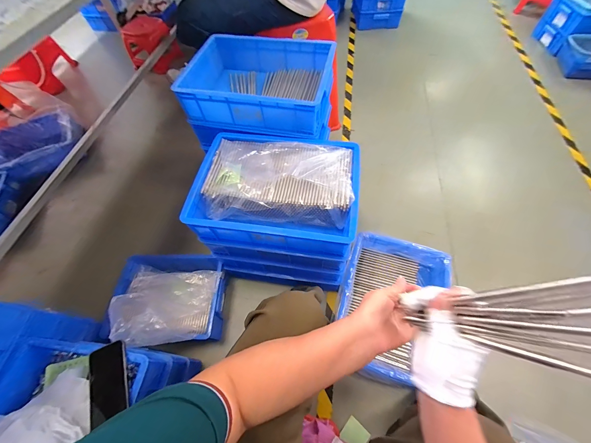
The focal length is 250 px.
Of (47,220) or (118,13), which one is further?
(118,13)

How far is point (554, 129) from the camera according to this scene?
3.736 ft

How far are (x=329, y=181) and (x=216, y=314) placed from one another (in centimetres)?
52.7

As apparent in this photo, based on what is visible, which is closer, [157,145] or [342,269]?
[342,269]

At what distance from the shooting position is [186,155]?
4.197ft

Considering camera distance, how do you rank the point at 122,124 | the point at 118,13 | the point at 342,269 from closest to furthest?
the point at 342,269 → the point at 122,124 → the point at 118,13

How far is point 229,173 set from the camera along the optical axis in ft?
2.101

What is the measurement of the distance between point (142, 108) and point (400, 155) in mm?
1424

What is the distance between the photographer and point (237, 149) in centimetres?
69.3

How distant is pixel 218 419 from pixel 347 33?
2152mm

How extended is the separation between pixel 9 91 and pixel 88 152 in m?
0.814

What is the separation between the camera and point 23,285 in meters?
1.044

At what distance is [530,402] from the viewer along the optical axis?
1208 millimetres

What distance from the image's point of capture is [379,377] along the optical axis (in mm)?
661

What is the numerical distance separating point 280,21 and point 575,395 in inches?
75.43

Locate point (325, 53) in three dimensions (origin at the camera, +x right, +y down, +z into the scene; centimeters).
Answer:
(9.1, -51.2, 75.8)

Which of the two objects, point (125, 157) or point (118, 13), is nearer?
point (125, 157)

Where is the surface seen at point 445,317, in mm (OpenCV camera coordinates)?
(175, 111, 290)

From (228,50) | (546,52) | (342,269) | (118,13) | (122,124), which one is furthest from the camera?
(118,13)

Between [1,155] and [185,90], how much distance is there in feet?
3.911

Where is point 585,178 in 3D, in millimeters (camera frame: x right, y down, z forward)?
(1198, -177, 1030)

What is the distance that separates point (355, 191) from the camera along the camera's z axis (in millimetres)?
596

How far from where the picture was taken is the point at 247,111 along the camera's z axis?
2.271ft
